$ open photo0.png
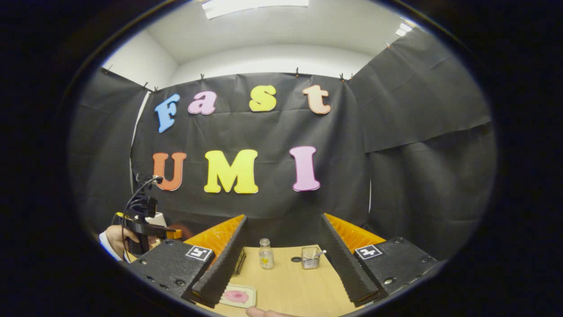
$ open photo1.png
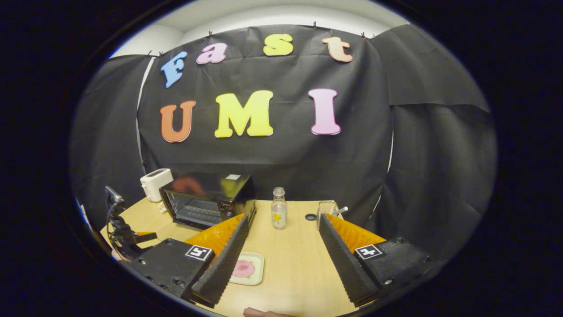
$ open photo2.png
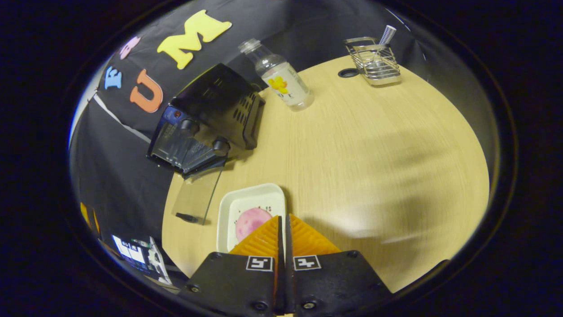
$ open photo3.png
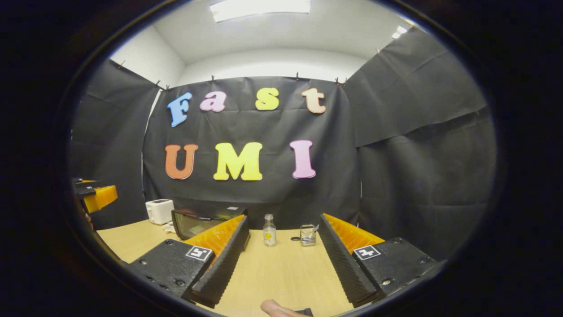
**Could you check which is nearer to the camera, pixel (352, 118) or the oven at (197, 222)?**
the oven at (197, 222)

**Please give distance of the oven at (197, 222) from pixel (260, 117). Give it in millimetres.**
898 millimetres

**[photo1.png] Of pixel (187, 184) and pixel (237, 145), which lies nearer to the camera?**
pixel (187, 184)

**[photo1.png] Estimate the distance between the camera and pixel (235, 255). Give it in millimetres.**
84 millimetres

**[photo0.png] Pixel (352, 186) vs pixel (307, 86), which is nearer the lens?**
pixel (352, 186)

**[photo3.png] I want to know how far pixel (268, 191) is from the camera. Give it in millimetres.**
953 millimetres

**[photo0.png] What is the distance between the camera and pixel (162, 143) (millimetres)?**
786 millimetres

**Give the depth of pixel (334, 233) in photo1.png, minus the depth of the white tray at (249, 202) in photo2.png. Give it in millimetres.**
-131 millimetres

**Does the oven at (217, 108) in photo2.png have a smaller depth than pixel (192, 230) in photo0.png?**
yes

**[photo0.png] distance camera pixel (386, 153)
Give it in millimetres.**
659 millimetres

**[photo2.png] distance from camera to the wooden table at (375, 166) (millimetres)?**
143 millimetres

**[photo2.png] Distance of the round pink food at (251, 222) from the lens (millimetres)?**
200 millimetres

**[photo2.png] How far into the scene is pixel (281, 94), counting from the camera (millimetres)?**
245 millimetres

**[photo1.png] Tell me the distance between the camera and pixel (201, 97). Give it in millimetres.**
723 millimetres

